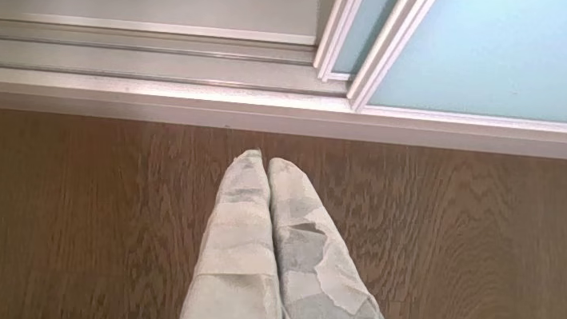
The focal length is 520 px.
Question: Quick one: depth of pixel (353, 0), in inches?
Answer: Maybe 20.9 inches.

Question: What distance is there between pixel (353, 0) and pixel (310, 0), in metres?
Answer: About 0.191 metres, straight-line.

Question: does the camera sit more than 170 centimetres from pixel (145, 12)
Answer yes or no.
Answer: no

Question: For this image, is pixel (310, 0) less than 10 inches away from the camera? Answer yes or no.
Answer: no

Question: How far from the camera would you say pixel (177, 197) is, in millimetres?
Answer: Estimated at 682 millimetres.

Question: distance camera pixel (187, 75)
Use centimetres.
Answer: Close to 66.6 centimetres.

